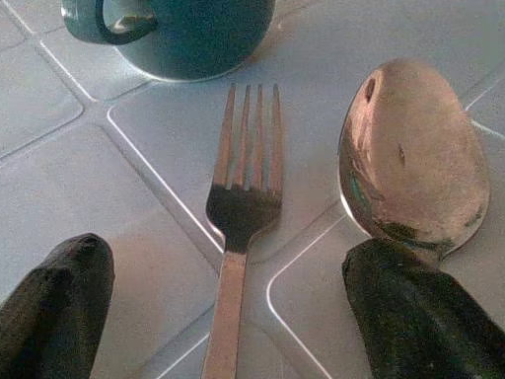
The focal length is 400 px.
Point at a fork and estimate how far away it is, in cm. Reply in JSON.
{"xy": [236, 247], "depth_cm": 11.4}
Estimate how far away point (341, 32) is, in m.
0.180
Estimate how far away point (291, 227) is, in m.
0.119
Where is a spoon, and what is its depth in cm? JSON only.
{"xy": [413, 164], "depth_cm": 11.1}
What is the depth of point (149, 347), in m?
0.098
